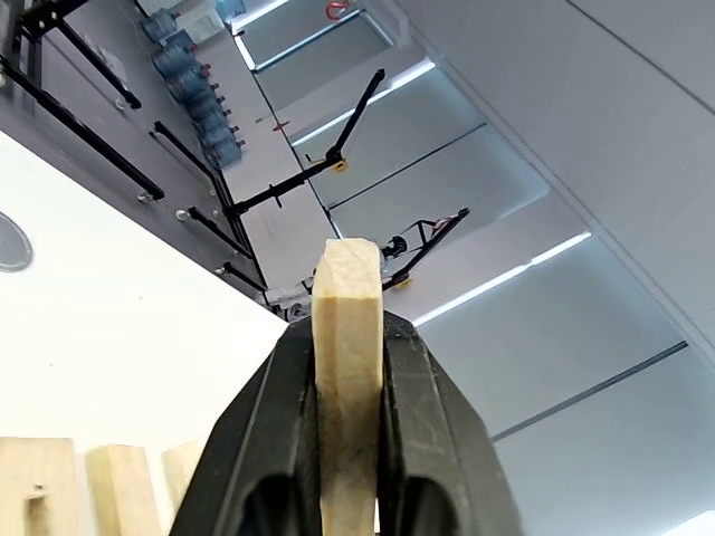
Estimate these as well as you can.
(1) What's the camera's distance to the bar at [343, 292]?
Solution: It's 2.5 inches away.
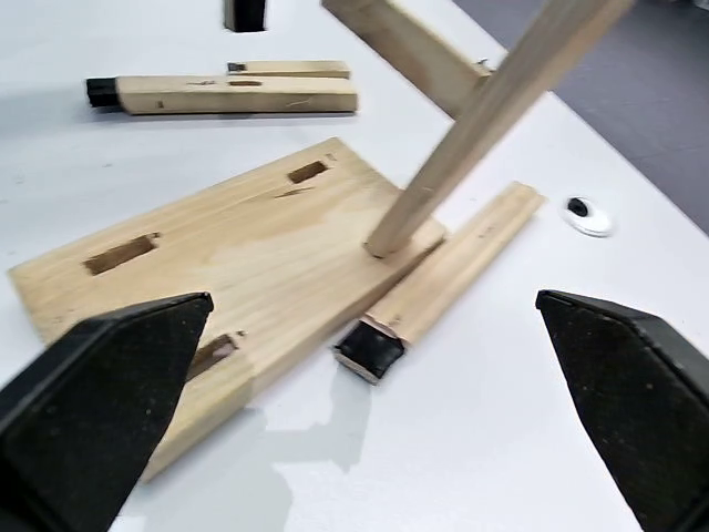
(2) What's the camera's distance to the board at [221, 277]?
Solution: It's 8.3 inches away.
